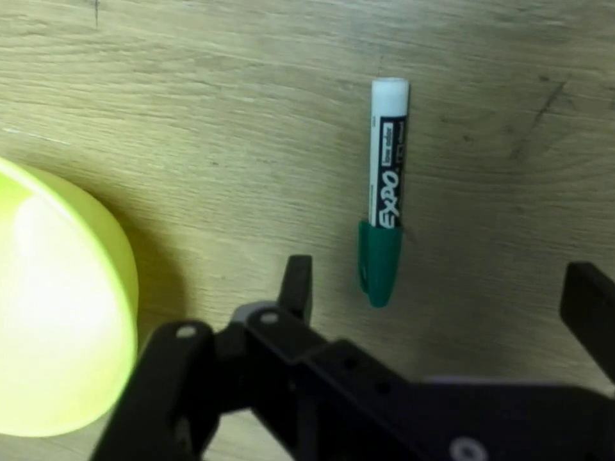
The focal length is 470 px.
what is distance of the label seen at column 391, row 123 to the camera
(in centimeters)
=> about 23.4 cm
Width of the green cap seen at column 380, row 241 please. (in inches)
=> about 0.9 in
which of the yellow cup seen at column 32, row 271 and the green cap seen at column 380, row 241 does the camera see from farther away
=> the yellow cup
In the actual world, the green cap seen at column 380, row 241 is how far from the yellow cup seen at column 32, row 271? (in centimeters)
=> about 22.8 cm
